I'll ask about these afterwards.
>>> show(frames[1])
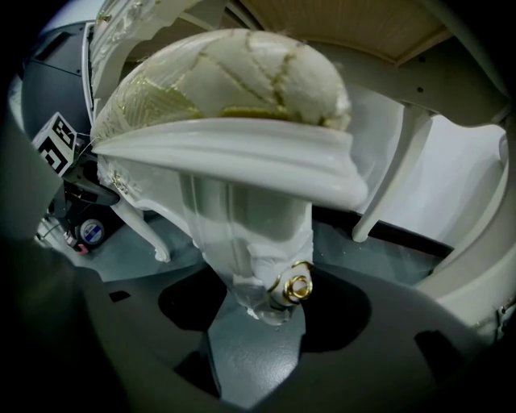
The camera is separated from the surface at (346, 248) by 45.1 cm.
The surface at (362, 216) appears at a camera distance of 41.6 cm.
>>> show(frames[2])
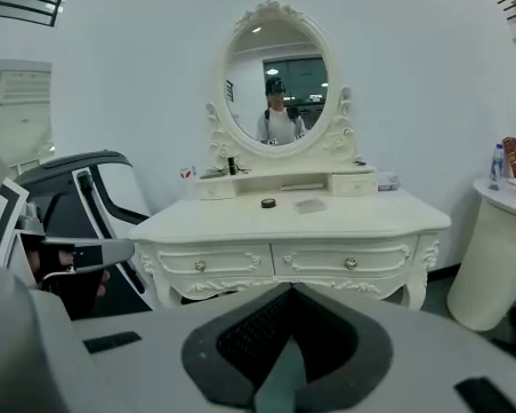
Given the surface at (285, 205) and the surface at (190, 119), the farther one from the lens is the surface at (190, 119).
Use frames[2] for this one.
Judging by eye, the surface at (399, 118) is 52.6 cm from the camera.
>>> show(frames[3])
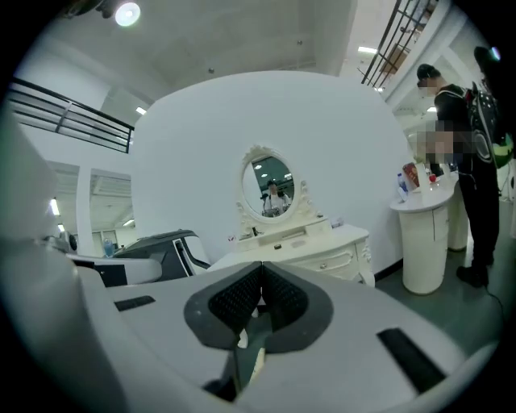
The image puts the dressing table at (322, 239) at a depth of 67.5 cm.
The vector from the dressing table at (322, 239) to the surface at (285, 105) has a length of 128.5 cm.
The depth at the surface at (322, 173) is 95.9 cm.
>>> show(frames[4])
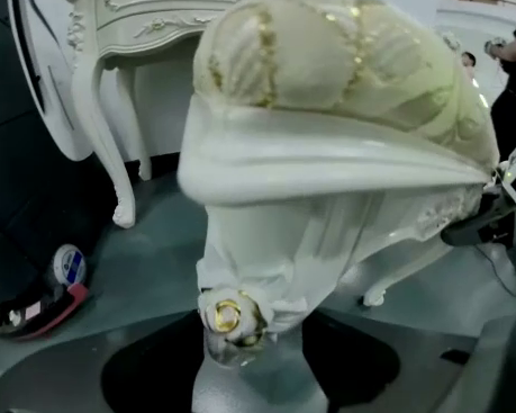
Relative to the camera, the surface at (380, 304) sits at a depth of 36.0 cm.
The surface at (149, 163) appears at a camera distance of 81.8 cm.
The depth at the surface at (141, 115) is 71.1 cm.
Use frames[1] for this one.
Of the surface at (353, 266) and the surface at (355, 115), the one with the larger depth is the surface at (353, 266).
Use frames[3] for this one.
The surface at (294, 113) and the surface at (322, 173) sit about 65.2 cm from each other.
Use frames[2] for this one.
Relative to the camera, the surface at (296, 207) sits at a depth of 52.4 cm.
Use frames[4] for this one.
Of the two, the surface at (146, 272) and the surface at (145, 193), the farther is the surface at (145, 193).
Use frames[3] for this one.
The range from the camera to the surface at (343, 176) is 92.5 cm.
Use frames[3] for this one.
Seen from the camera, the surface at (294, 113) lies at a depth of 101.4 cm.
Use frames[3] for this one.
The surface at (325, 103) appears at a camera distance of 96.3 cm.
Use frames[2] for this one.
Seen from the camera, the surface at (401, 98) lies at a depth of 49.6 cm.
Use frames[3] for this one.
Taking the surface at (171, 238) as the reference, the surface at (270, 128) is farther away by 32.3 cm.
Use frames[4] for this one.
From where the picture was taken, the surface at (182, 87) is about 71.5 cm away.
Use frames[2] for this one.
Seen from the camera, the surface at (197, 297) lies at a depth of 54.5 cm.
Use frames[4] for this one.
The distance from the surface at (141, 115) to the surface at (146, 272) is 77.1 cm.
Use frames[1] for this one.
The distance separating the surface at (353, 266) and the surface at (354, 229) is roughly 17.1 cm.
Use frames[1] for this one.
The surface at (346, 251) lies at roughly 43.9 cm from the camera.
